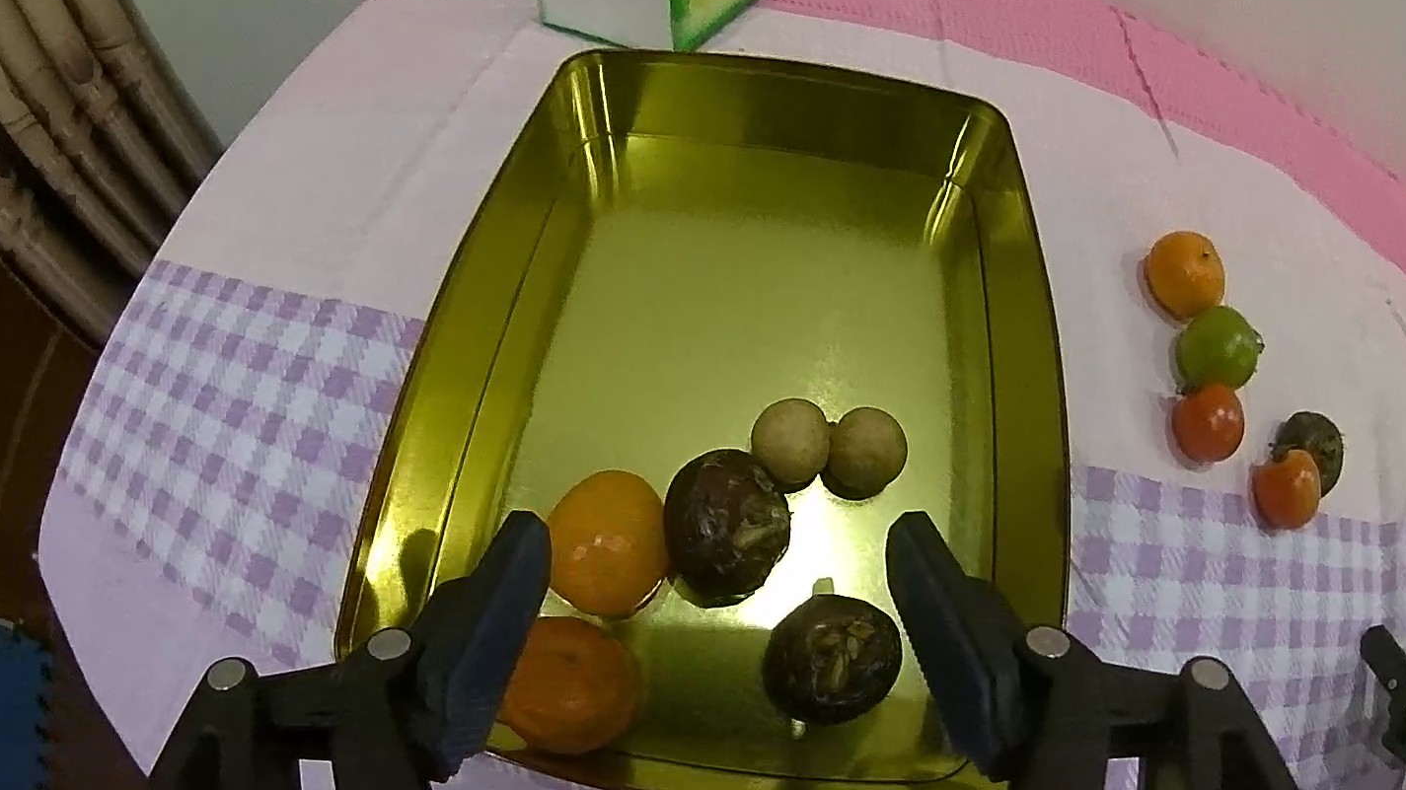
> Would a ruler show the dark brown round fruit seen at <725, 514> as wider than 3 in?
nope
